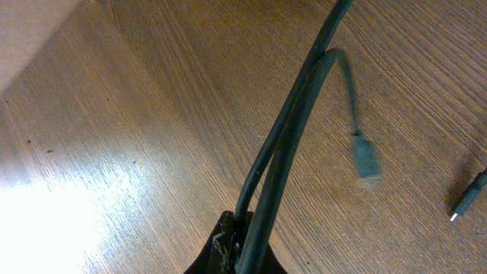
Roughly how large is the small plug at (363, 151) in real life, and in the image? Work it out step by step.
True size ≈ 4.7 cm
Endpoints: (359, 133), (372, 187)
Size in pixels = √((372 − 359)² + (187 − 133)²) = 56 px
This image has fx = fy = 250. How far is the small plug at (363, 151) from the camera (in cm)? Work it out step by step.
Distance = focal length × true size / size in pixels = 250 × 4.7 / 56 = 21.0 cm
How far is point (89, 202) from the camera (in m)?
0.29
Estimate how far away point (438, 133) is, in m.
0.20
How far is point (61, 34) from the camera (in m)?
0.33
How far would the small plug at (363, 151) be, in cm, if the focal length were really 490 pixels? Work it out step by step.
Distance = focal length × true size / size in pixels = 490 × 4.7 / 56 = 41.1 cm
